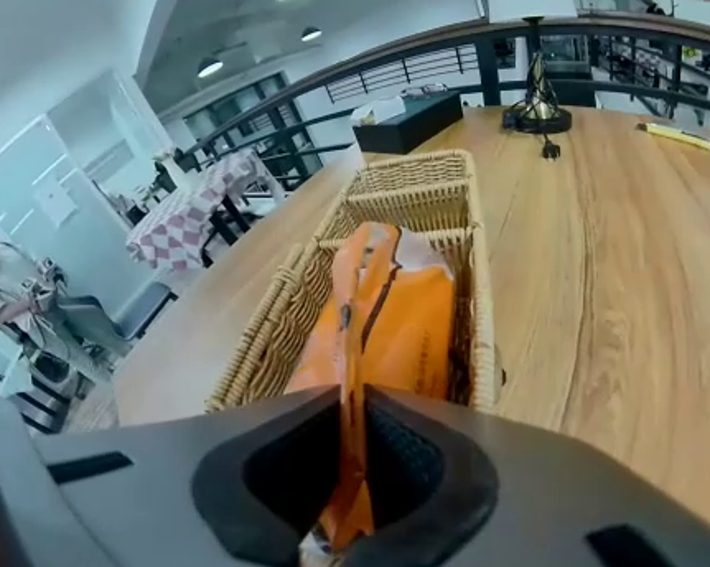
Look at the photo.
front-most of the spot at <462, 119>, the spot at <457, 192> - the spot at <457, 192>
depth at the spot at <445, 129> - 50.7cm
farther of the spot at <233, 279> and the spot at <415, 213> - the spot at <233, 279>
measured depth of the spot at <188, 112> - 436.9cm
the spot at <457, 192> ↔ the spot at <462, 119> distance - 49.7cm
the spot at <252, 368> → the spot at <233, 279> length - 28.6cm
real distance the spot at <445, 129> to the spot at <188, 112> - 659.6cm
